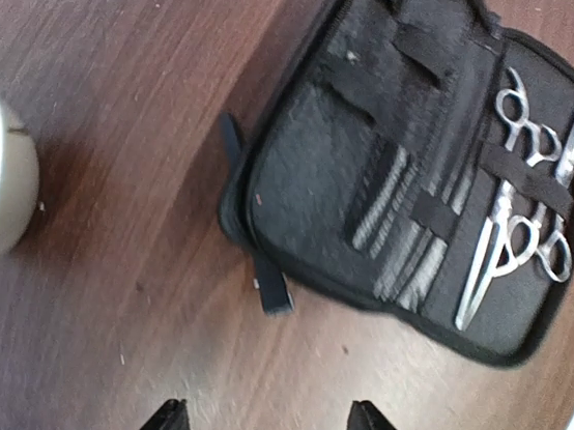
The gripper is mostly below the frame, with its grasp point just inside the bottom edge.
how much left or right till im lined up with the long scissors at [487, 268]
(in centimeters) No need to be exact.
12 to the right
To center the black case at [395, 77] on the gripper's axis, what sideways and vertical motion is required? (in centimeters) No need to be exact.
6 to the right, 10 up
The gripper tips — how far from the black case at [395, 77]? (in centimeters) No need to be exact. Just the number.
16
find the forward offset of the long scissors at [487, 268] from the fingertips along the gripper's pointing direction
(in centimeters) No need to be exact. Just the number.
9
